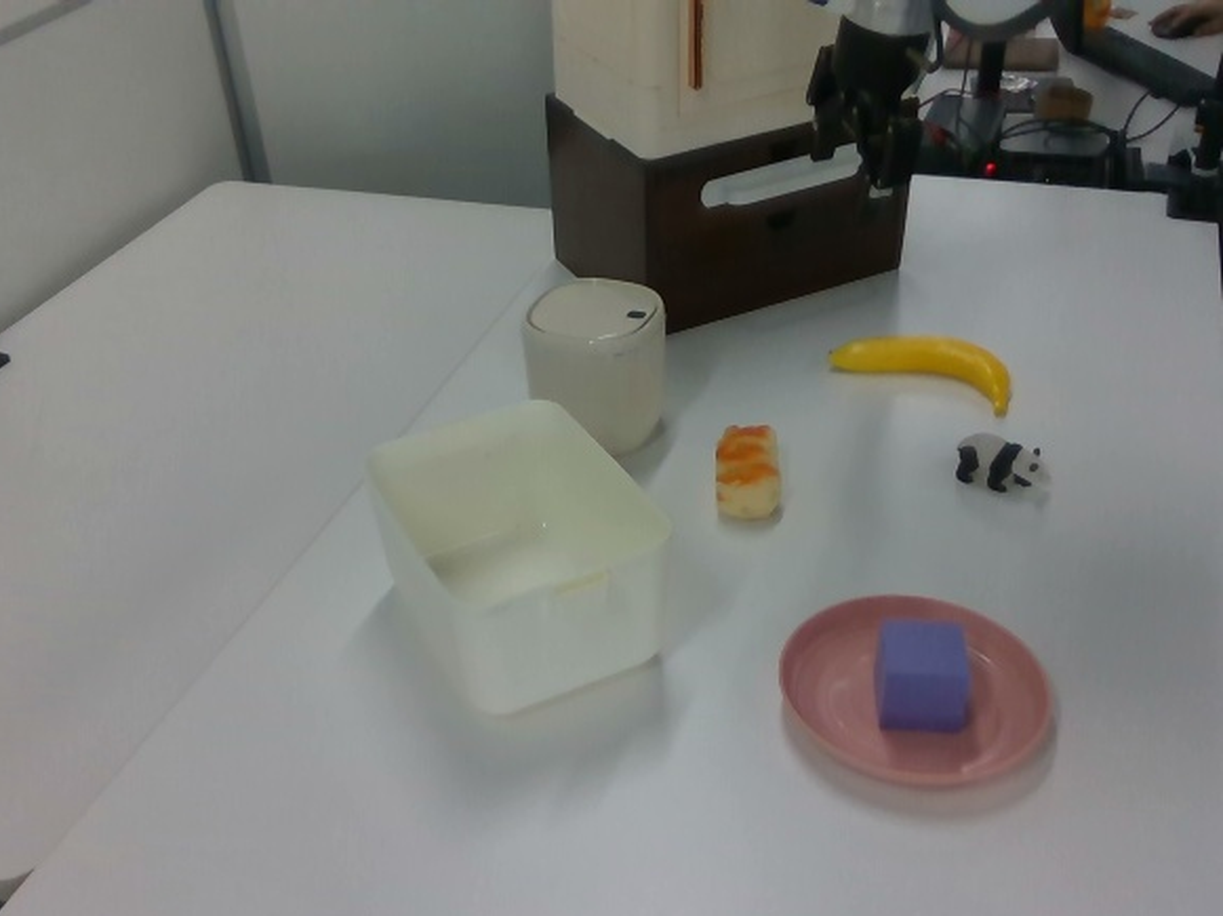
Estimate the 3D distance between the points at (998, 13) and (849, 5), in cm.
16.7
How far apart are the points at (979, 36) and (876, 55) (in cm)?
13.3
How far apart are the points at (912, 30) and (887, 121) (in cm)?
8.2
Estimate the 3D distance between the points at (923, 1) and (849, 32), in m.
0.07
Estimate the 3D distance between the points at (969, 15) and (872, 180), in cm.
22.5
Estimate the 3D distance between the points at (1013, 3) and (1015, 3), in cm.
0.1
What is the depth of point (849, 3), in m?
1.03
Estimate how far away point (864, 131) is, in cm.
110.7
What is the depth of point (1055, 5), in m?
0.88
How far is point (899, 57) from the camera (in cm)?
105.3
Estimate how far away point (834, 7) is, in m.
1.04
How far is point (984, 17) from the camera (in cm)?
89.7
